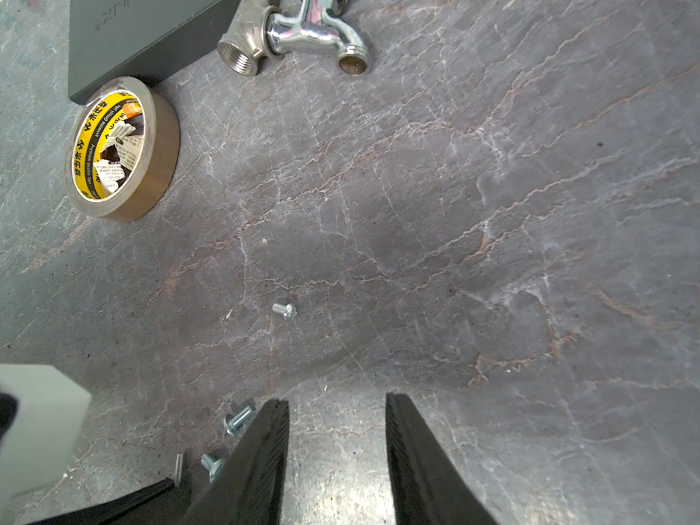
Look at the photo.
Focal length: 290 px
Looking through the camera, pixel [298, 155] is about 7.1 inches away.
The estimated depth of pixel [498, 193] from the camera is 5.6 inches.
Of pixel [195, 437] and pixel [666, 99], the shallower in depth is pixel [666, 99].
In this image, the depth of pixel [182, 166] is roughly 8.2 inches.
